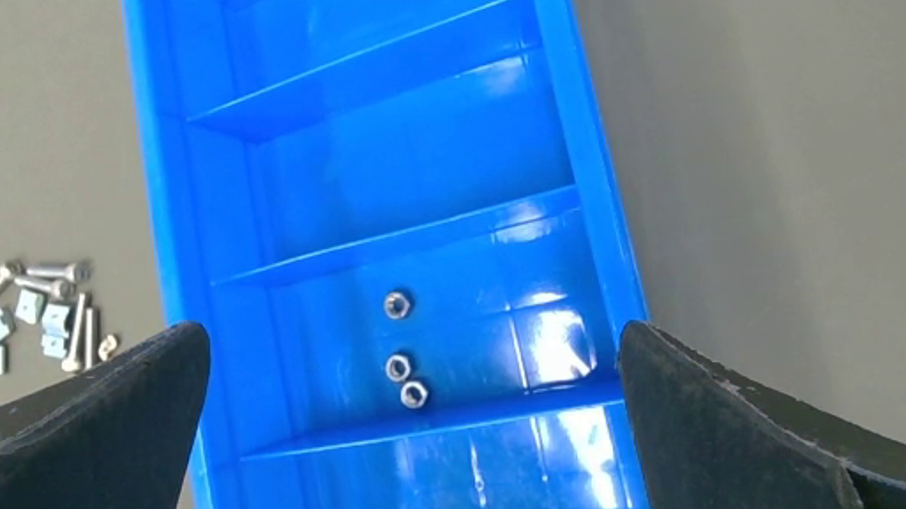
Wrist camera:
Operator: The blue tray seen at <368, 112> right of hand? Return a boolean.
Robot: False
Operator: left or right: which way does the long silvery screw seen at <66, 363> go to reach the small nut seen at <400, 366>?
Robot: right
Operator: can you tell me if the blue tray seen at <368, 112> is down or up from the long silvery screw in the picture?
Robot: up
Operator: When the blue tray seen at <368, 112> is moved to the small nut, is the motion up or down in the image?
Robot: down
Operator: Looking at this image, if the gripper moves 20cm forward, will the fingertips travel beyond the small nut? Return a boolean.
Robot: True
